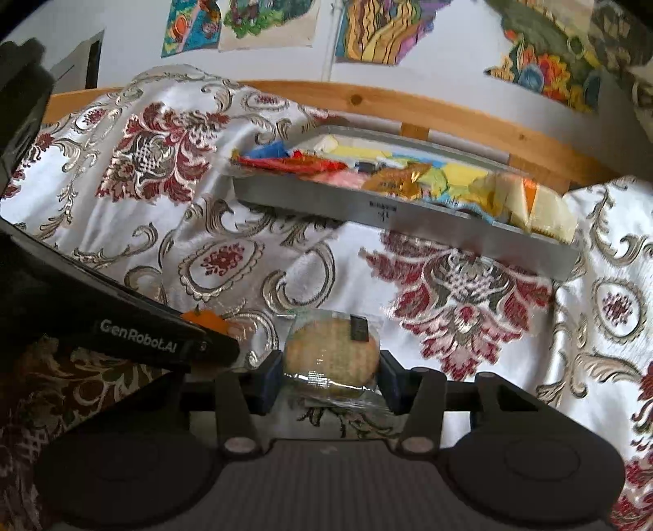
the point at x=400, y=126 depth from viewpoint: 453 mm
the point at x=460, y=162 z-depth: 425 mm
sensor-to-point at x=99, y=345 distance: 74 mm
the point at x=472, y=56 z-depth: 393 mm
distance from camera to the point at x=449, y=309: 209 mm
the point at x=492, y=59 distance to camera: 379 mm
